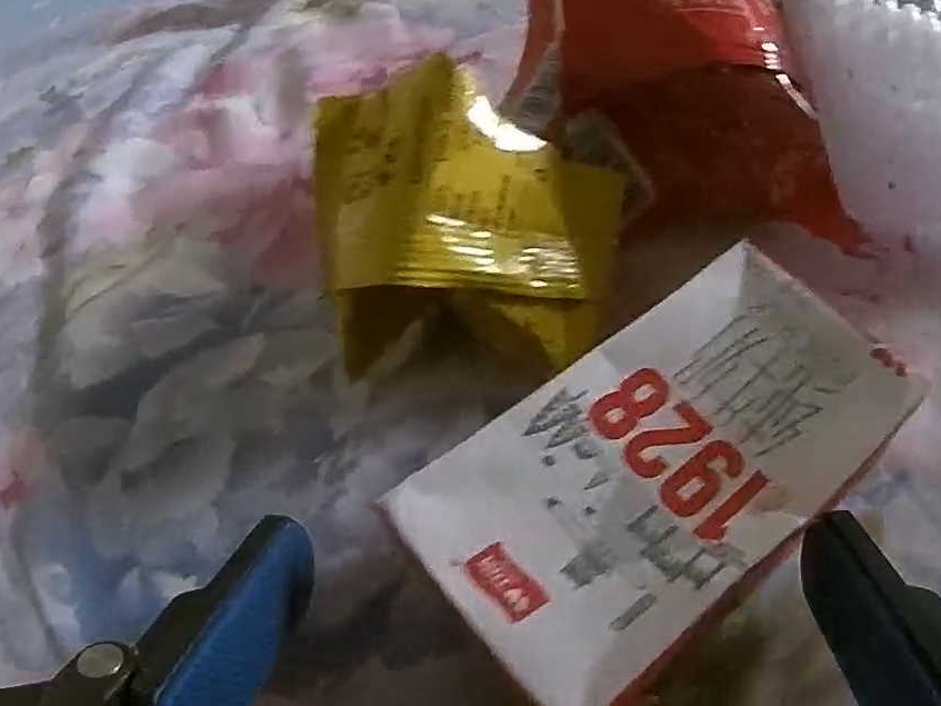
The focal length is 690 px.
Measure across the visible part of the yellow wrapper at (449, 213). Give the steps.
True size ~ 6.4 cm
Edge pixels: (314, 218), (624, 208)
Apparent size = sqrt((624 - 314)**2 + (218 - 208)**2) = 310 px
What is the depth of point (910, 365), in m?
0.146
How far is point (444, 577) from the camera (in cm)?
9.5
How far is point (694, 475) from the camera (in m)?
0.105
